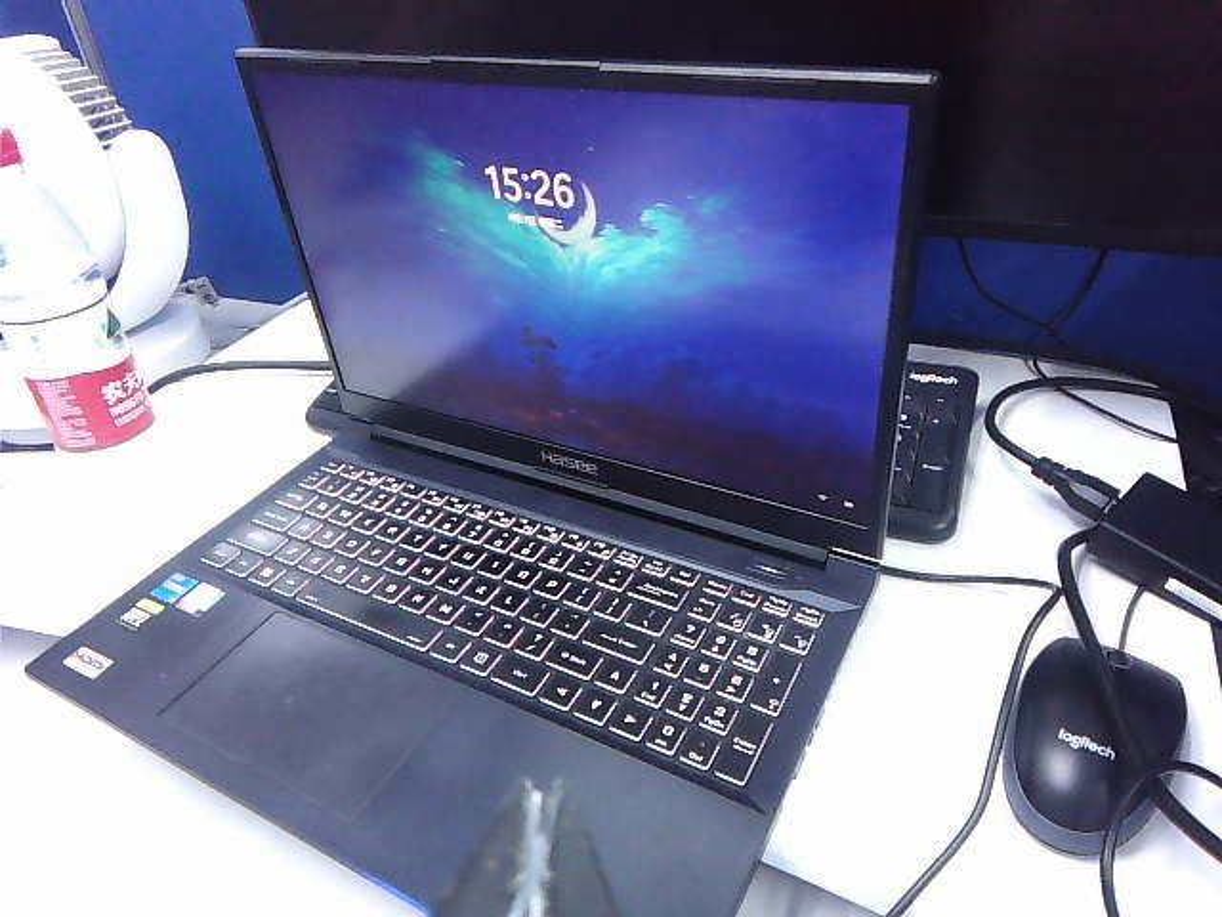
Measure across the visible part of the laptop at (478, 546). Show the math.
Actual span ≈ 33.5 cm
Endpoints: (367, 873), (643, 65)
Apparent span = √((643 − 367)² + (873 − 65)²) = 854 px
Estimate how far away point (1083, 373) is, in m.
0.63
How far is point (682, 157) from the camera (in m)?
0.36
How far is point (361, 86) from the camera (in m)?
0.43
